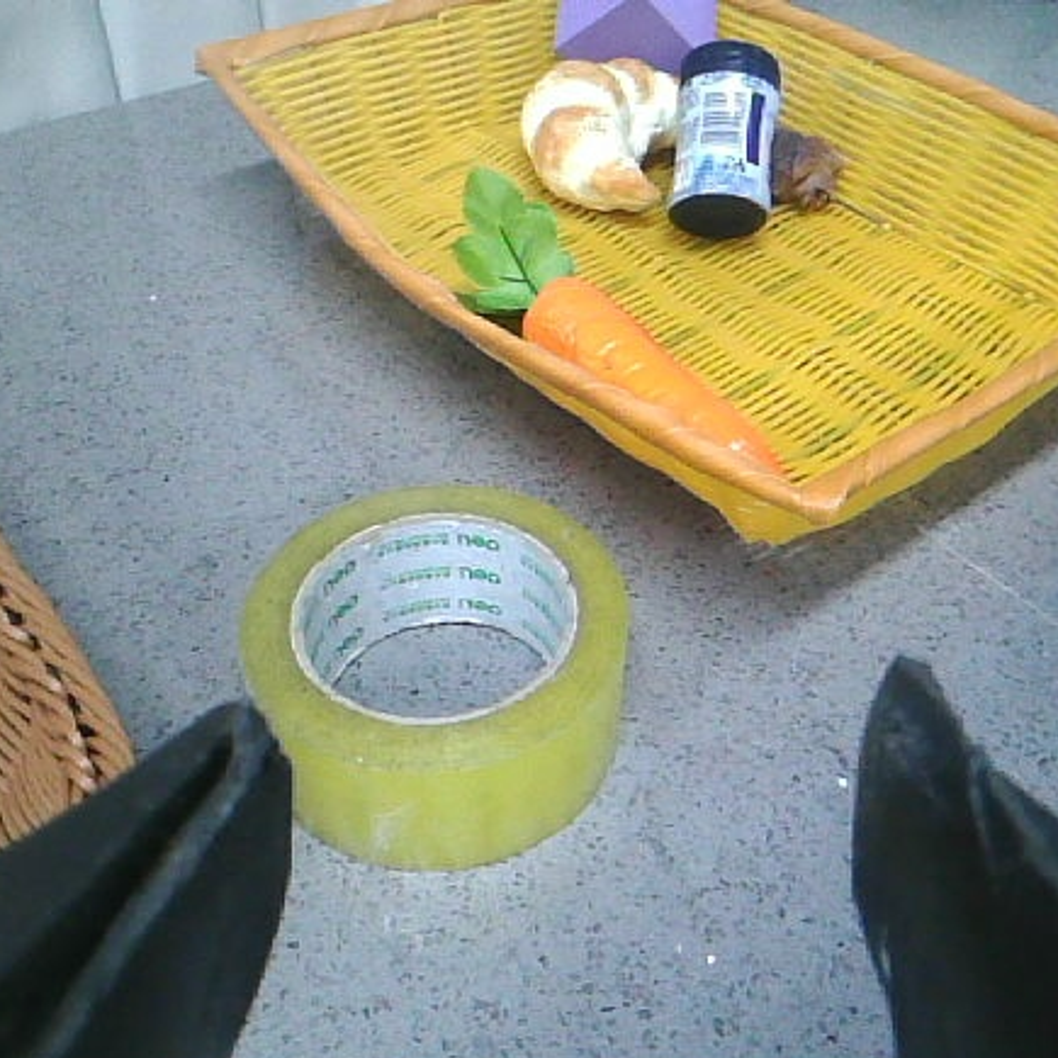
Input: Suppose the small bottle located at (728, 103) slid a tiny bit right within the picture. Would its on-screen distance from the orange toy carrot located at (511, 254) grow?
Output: yes
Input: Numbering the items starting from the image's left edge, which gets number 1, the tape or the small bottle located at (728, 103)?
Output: the tape
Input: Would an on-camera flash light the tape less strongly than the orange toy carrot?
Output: no
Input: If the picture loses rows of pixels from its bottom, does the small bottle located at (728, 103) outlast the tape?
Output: yes
